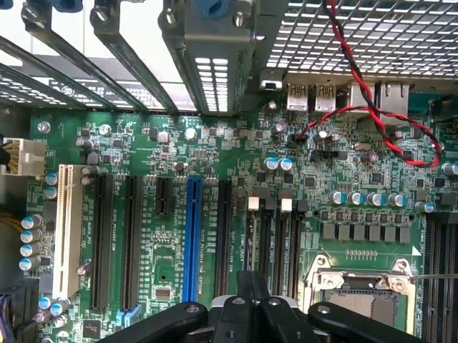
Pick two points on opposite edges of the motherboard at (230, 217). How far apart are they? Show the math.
Physical span ≈ 26.7 cm
Endpoints: (30, 222), (425, 214)
Apparent span = √((425 − 30)² + (222 − 214)²) = 395 px
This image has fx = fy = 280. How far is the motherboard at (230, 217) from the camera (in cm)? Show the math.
Distance from the camera = focal length × physical span / apparent span = 280 × 26.7 / 395 = 18.9 cm
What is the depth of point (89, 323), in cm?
19.1
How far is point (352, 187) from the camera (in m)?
0.19
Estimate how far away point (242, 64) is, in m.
0.10
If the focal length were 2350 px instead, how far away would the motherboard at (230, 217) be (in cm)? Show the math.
Distance from the camera = focal length × physical span / apparent span = 2350 × 26.7 / 395 = 158.8 cm
